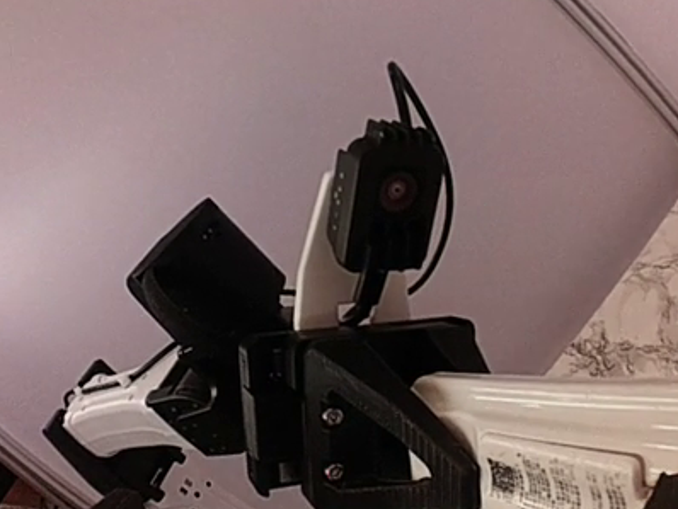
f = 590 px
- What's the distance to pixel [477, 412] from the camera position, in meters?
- I'd estimate 0.154 meters.
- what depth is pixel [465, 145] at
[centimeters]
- Somewhere near 77.2 centimeters.
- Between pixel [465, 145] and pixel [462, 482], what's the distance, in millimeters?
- ~670 millimeters
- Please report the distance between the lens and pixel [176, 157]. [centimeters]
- Roughly 74.1 centimeters.
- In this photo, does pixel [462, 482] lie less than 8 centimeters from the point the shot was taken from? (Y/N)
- N.
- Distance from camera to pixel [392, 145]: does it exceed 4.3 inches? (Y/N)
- Y.
